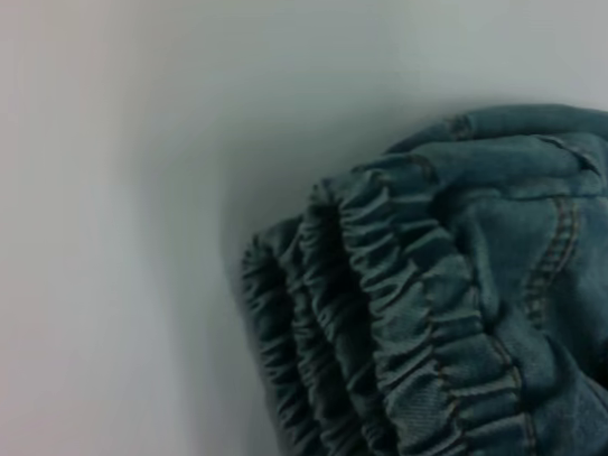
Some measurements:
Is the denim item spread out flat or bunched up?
It is bunched up, with gathered folds.
Give me the direct distance from point (x=12, y=402) to the stacked waistband layers at (x=383, y=327). Tell me briefly.
My estimate is 8.8 cm.
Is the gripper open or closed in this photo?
No gripper fingers can be clearly seen, so it's not possible to tell.
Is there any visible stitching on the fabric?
Yes, there is.
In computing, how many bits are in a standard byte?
Eight bits
Where along the depth axis is point (x=95, y=120), counting from the camera? Tell me briefly.
Roughly 17.8 cm from the viewpoint.
Do you think point (x=398, y=33) or the stacked waistband layers at (x=383, y=327) is closer to the camera? Tell me briefly.
The closer one is the stacked waistband layers at (x=383, y=327).
